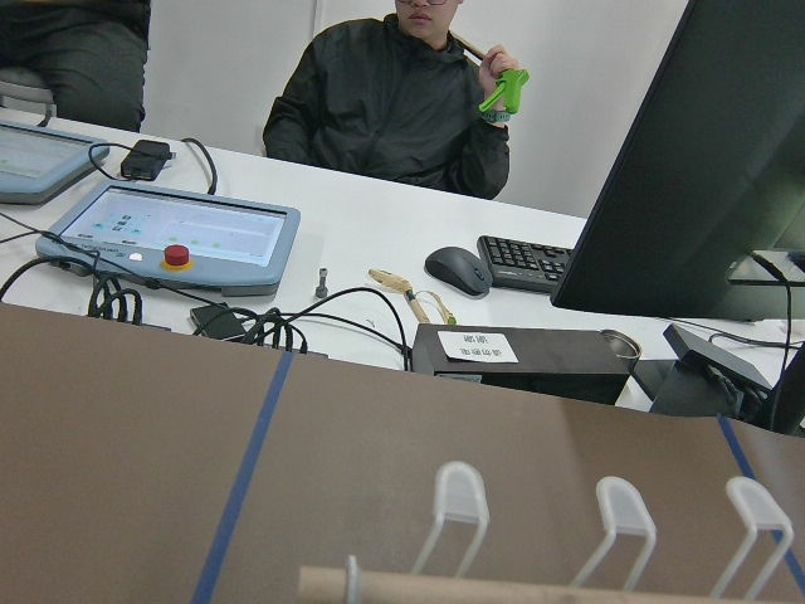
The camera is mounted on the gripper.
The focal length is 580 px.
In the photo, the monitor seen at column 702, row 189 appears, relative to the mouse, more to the right.
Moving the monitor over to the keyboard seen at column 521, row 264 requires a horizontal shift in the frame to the left.
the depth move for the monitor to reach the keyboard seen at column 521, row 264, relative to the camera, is farther
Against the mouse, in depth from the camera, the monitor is closer.
